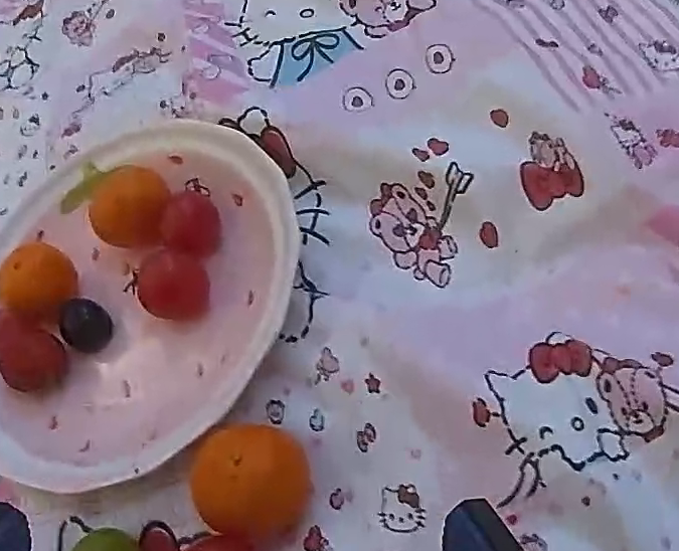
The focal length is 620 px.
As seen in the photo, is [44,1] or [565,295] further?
[44,1]

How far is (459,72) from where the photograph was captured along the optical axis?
27.1 centimetres

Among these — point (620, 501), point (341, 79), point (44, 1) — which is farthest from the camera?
point (44, 1)

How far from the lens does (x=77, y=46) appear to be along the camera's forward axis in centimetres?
42.6

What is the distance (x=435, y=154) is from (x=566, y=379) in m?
0.110

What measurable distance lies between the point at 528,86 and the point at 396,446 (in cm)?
16.0

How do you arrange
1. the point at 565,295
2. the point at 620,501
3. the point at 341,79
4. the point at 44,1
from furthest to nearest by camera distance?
the point at 44,1, the point at 341,79, the point at 565,295, the point at 620,501

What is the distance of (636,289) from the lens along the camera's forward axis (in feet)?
0.681

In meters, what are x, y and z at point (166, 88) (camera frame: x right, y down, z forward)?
(-0.099, -0.113, 0.349)

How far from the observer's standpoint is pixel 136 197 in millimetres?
293

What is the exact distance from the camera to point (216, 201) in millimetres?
305

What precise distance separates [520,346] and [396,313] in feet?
0.167

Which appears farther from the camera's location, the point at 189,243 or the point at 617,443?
the point at 189,243

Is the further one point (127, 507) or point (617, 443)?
point (127, 507)

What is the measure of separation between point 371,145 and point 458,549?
197mm

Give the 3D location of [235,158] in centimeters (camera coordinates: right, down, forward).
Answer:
(-5.0, -5.8, 29.8)

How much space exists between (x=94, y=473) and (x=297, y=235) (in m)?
0.130

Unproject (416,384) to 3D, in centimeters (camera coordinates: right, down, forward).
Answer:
(2.8, 3.8, 21.5)

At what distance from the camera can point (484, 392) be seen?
0.655ft

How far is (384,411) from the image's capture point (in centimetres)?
21.9

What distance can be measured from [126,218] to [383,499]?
0.599 ft

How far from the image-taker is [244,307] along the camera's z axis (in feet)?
0.893

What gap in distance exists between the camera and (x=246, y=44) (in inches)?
13.58
